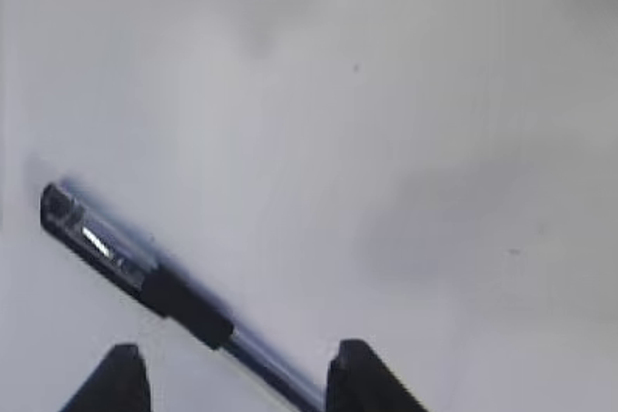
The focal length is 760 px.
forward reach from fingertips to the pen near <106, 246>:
9.1 cm.
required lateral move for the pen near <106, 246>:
Left.
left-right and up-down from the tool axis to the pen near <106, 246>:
3.4 cm left, then 2.6 cm down.
